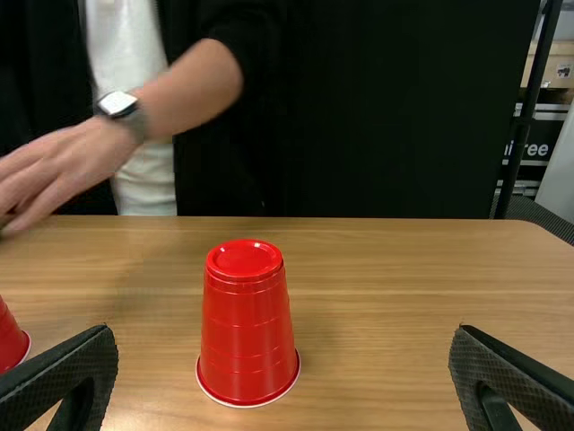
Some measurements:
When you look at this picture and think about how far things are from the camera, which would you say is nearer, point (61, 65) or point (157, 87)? point (157, 87)
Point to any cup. (247, 323)
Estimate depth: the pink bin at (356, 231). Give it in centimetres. no pink bin in view
